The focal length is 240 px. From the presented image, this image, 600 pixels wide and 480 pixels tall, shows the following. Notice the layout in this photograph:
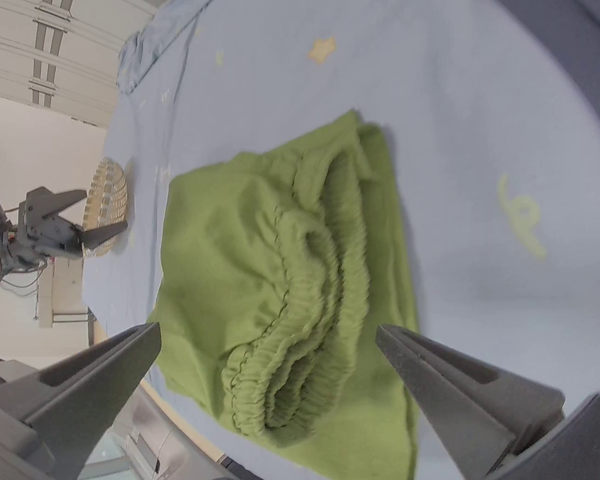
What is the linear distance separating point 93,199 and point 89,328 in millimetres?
3193

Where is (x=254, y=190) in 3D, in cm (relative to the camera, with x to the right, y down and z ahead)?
(-3.4, -3.7, 17.2)

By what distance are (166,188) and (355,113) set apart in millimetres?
333

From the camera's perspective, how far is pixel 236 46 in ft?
0.957

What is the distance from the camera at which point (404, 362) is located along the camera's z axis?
8.0 cm

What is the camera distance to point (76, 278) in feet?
7.324

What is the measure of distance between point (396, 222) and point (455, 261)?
4.4 cm

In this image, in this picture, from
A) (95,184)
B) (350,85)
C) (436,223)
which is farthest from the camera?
(95,184)

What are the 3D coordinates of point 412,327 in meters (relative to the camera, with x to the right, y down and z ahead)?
(0.071, 0.055, 0.142)

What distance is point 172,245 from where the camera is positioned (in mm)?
216

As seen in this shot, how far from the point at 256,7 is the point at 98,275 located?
0.881m

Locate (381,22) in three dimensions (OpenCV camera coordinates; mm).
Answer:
(85, -197, 164)

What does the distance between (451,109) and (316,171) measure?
0.106m

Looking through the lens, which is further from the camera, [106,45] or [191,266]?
[106,45]

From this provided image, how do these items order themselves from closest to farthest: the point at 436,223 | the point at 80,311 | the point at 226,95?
the point at 436,223 < the point at 226,95 < the point at 80,311

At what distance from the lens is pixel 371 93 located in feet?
0.561

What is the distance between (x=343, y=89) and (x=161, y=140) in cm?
39.5

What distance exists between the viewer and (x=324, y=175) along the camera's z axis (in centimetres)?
14.8

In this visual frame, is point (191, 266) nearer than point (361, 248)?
No

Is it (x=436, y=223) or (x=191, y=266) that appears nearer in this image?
(x=436, y=223)

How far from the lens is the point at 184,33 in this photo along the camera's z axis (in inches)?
18.22

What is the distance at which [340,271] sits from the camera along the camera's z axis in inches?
6.09

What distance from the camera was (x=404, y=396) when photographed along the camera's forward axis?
0.437 feet
